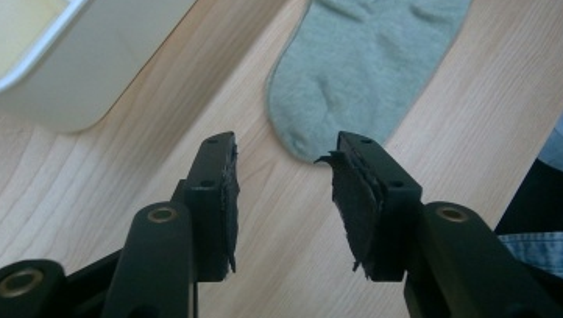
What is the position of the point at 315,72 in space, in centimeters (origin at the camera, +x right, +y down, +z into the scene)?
(1.8, -4.7, 18.8)

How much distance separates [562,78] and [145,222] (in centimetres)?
25.8

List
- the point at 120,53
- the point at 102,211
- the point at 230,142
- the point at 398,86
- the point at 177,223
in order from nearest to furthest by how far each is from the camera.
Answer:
the point at 177,223 → the point at 230,142 → the point at 120,53 → the point at 102,211 → the point at 398,86

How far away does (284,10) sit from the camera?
0.20 m

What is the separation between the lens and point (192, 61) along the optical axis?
0.19 metres

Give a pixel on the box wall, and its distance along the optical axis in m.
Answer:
(63, 72), 0.126 m

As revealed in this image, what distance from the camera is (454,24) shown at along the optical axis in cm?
20.3

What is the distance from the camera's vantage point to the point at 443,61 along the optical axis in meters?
0.21

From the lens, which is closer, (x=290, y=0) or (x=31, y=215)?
(x=31, y=215)

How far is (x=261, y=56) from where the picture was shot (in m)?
0.20

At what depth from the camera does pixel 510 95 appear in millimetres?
213

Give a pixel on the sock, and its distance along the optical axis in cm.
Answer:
[368, 49], 20.1 cm

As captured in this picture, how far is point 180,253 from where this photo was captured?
0.06 metres

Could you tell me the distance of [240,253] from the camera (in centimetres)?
18.1

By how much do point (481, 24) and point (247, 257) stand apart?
20.1 centimetres

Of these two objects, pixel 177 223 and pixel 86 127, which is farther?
pixel 86 127

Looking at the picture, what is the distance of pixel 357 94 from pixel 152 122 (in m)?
0.12

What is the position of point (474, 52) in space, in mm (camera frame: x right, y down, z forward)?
(118, -65, 215)

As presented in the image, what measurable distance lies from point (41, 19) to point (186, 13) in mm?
77
